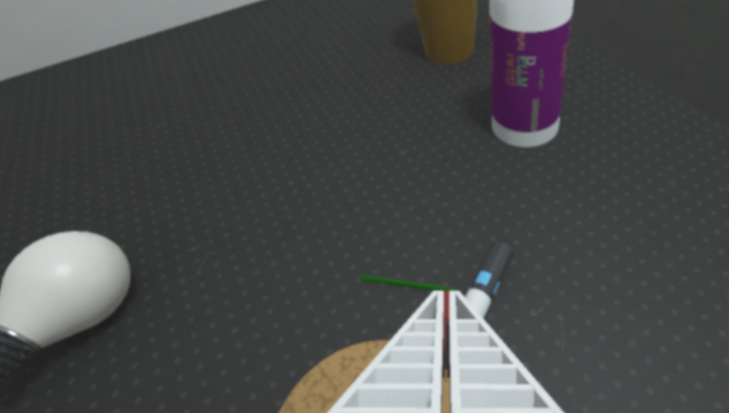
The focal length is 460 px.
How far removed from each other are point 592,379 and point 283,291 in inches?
7.38

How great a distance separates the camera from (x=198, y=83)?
0.497 metres

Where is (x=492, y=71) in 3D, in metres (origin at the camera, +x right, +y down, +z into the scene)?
(0.095, -0.099, 0.319)

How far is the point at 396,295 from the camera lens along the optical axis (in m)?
0.288

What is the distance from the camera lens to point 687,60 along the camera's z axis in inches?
64.53

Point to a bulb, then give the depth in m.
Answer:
(48, 302), 0.286 m

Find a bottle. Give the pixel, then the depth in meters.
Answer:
[530,23], 0.265 meters

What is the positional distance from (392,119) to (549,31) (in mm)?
163

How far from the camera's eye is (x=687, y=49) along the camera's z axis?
1682 millimetres

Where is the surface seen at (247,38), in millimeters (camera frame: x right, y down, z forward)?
(-130, -195, 544)

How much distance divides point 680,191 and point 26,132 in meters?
0.573

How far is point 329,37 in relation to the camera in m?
0.513

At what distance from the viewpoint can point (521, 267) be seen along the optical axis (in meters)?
0.279

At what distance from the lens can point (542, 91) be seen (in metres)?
0.302

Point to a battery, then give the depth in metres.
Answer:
(489, 276), 0.265 metres

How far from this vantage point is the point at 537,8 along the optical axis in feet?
0.842
